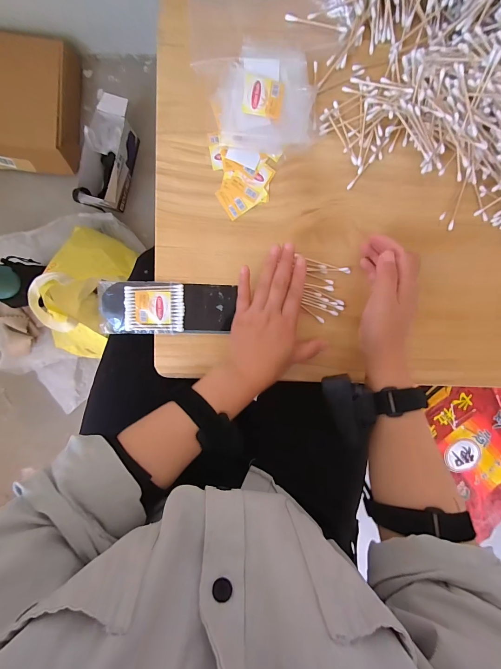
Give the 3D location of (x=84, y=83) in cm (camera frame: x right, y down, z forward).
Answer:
(-48.3, -73.2, 85.3)

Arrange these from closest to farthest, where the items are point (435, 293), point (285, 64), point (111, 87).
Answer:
point (285, 64) → point (435, 293) → point (111, 87)

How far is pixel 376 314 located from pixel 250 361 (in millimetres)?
137

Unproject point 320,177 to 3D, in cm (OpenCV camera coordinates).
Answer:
(8.5, -19.0, 35.3)

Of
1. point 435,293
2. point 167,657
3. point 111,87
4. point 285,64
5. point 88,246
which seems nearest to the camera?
point 167,657

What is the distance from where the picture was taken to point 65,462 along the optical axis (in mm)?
241

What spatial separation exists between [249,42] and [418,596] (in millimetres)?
561

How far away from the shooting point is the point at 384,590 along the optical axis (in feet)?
0.793

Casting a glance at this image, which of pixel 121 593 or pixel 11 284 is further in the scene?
pixel 11 284

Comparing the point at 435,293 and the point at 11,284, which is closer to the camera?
the point at 435,293

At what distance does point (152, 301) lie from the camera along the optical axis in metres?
0.360

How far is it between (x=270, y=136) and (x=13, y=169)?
34.69 inches

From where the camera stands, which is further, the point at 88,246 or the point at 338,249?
the point at 88,246

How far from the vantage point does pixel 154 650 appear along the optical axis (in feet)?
0.473

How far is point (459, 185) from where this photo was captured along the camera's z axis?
35.3cm

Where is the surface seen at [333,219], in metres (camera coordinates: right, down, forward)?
(0.101, -0.141, 0.358)

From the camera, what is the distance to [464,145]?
0.341 metres

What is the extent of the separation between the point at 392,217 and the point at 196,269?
25.0 centimetres

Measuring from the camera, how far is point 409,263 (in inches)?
11.99

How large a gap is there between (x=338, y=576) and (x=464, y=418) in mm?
969

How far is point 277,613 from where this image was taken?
0.165m

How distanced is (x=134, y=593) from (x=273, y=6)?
21.40 inches

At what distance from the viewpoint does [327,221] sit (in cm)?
35.8
